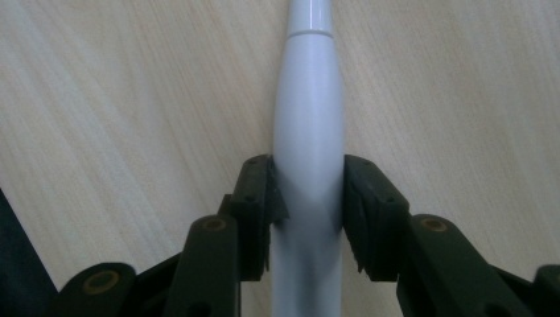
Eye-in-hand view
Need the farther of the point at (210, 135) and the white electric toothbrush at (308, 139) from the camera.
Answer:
the point at (210, 135)
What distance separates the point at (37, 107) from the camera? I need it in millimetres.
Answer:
117 millimetres
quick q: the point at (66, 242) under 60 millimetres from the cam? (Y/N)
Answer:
N
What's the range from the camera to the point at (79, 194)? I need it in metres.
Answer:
0.121 metres
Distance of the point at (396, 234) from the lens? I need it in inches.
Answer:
2.8 inches
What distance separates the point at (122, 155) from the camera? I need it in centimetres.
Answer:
11.8 centimetres
